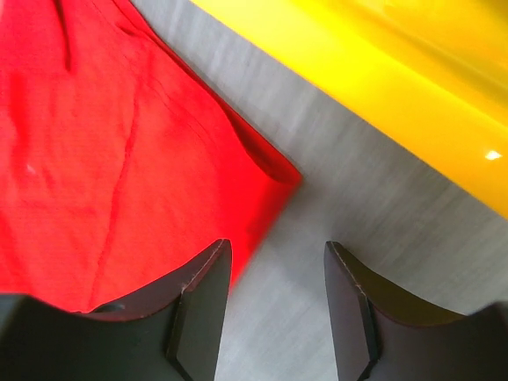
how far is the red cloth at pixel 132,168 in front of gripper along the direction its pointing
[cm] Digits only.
8.7
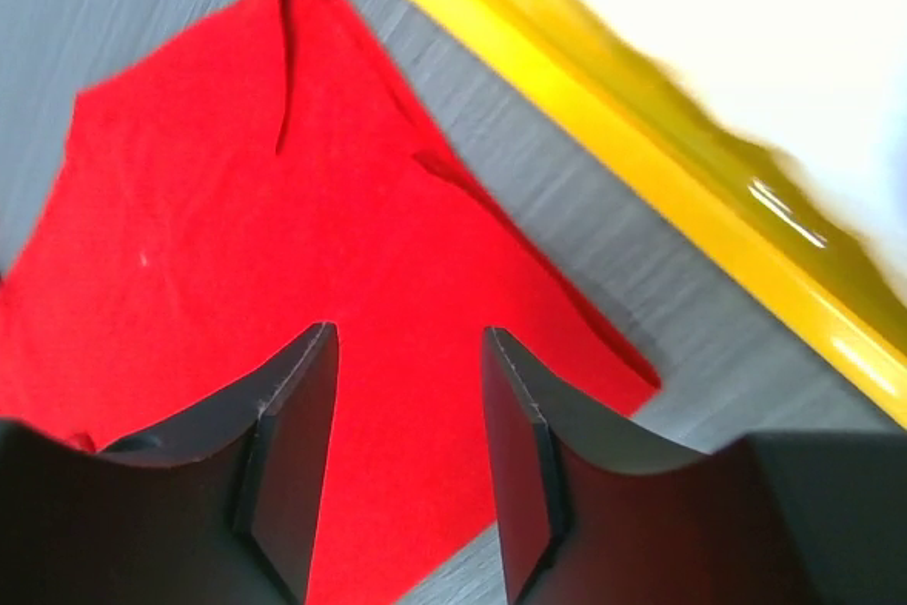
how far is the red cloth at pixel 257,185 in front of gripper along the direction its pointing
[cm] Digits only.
15.1
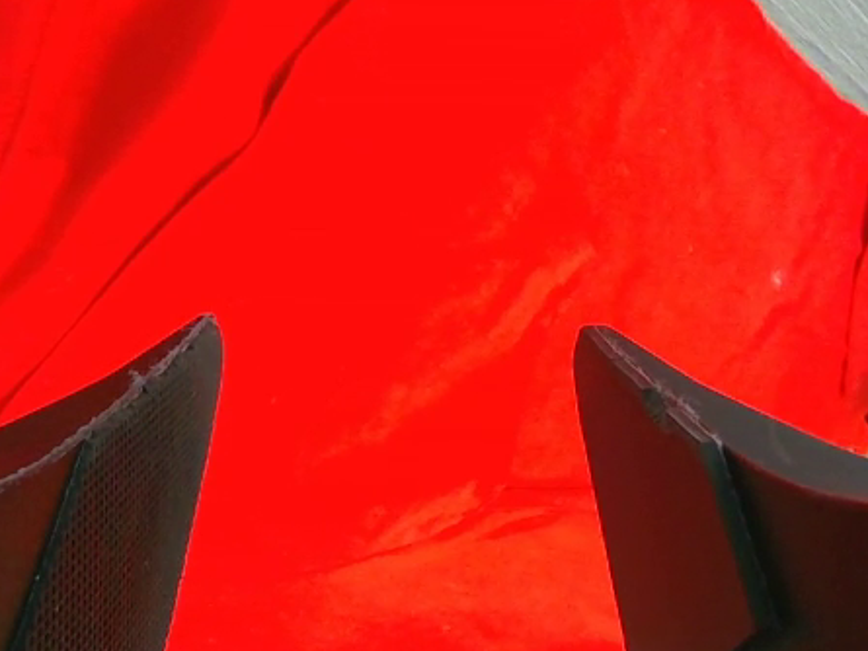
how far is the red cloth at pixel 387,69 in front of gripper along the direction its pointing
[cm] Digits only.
13.4
